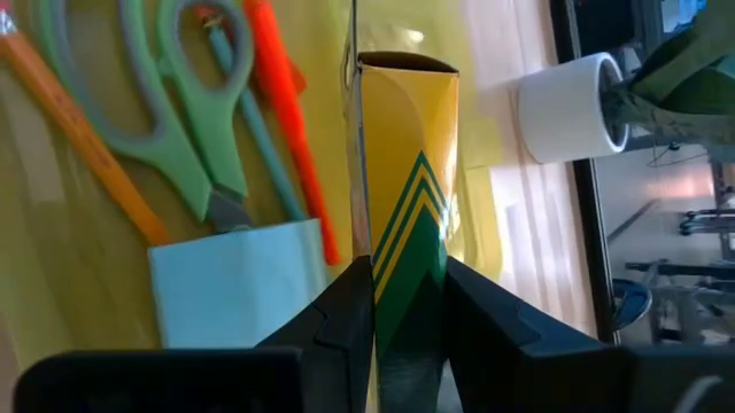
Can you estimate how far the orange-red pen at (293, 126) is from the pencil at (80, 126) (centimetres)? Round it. approx 8 cm
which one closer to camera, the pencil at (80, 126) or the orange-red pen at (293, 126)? The closer one is the pencil.
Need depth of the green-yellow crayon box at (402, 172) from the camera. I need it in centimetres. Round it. 8 cm from the camera.
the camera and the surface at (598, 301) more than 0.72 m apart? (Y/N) N
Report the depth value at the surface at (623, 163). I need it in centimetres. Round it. Close to 293 cm.
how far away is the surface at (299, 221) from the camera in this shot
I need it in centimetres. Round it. About 19 cm.
